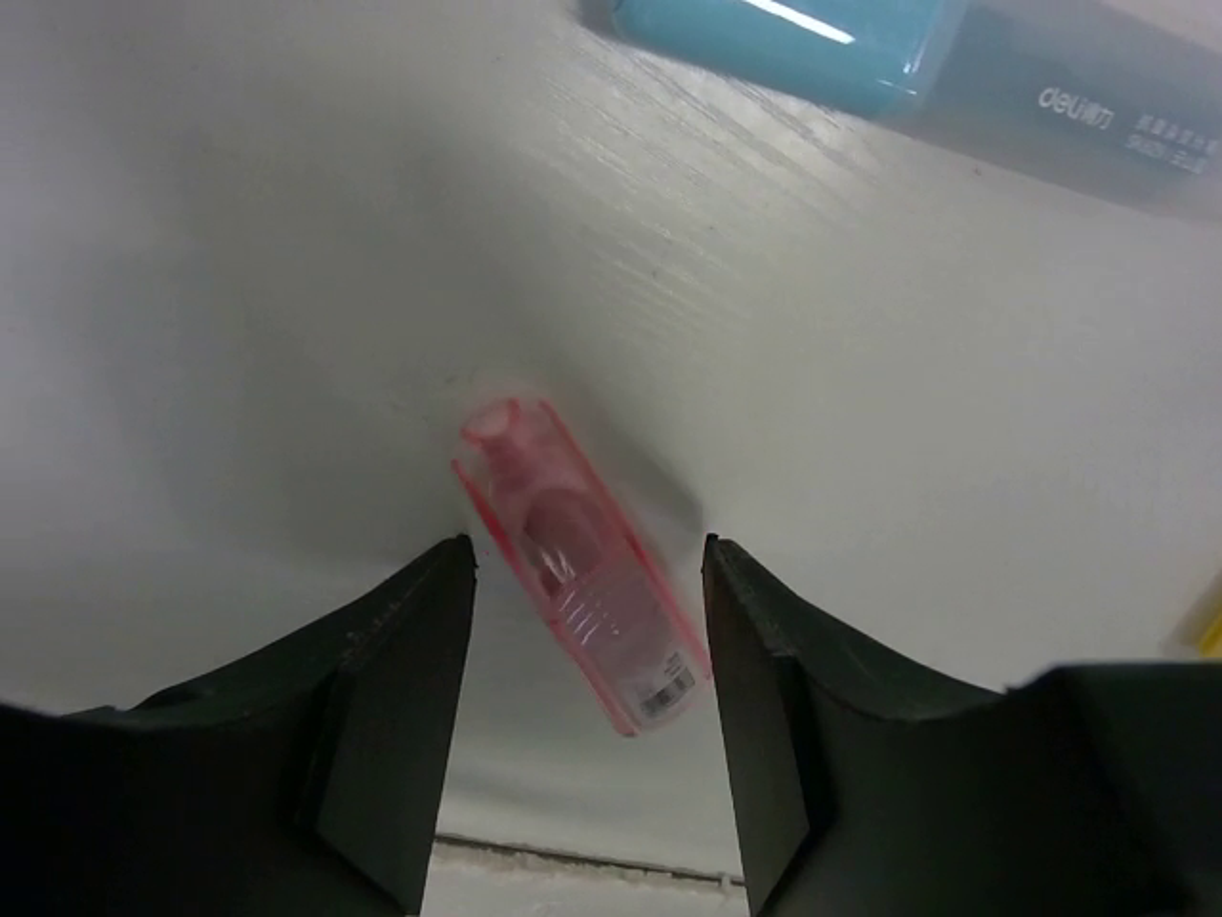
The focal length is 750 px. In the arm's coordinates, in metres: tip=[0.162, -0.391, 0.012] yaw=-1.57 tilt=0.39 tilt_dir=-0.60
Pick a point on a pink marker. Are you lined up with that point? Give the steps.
Pink marker: pixel (566, 539)
Where the gripper would land: (584, 552)
Offset right in the picture ~ -0.004 m
Offset up in the picture ~ 0.010 m
Picture right, in the arm's axes = (cos(yaw), sin(yaw)) = (cos(-1.57), sin(-1.57)) = (0.001, -1.000)
Picture up, in the arm's axes = (-sin(yaw), cos(yaw)) = (1.000, 0.001)
Move = offset right * picture right + offset up * picture up = -0.004 * (0.001, -1.000) + 0.010 * (1.000, 0.001) = (0.010, 0.004) m
Target = tip + move = (0.162, -0.391) + (0.010, 0.004) = (0.172, -0.387) m
Length of the move = sqrt(0.010**2 + 0.004**2) = 0.011 m
Lined up (within 0.02 m)? 0.011 < 0.02, so yes
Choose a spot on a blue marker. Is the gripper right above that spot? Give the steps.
Blue marker: pixel (1072, 94)
Where the gripper would land: (584, 552)
Offset right in the picture ~ 0.076 m
Offset up in the picture ~ 0.082 m
Picture right, in the arm's axes = (cos(yaw), sin(yaw)) = (cos(-1.57), sin(-1.57)) = (0.001, -1.000)
Picture up, in the arm's axes = (-sin(yaw), cos(yaw)) = (1.000, 0.001)
Move = offset right * picture right + offset up * picture up = 0.076 * (0.001, -1.000) + 0.082 * (1.000, 0.001) = (0.082, -0.076) m
Target = tip + move = (0.162, -0.391) + (0.082, -0.076) = (0.244, -0.467) m
Length of the move = sqrt(0.082**2 + (-0.076)**2) = 0.112 m
Lined up (within 0.02 m)? 0.112 >= 0.02, so no
